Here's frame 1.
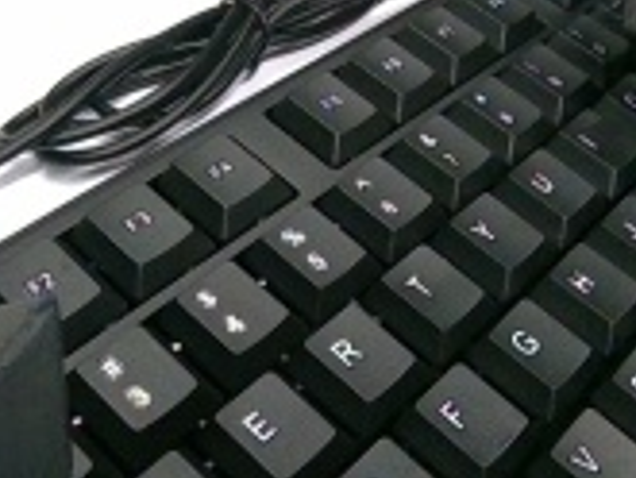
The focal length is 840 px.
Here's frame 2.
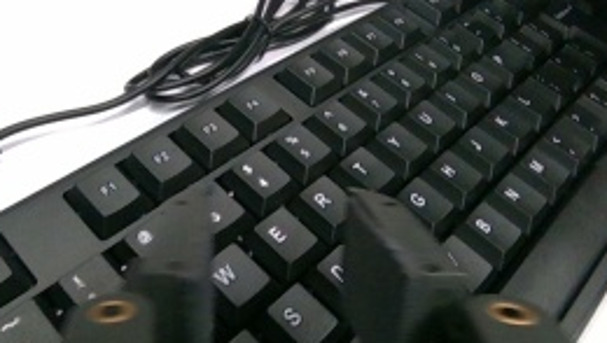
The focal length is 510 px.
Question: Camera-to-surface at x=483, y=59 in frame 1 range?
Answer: 18.8 cm

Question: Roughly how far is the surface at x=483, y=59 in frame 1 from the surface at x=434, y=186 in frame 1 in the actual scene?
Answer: 4.3 cm

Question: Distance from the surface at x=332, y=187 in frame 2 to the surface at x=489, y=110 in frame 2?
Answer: 8.5 cm

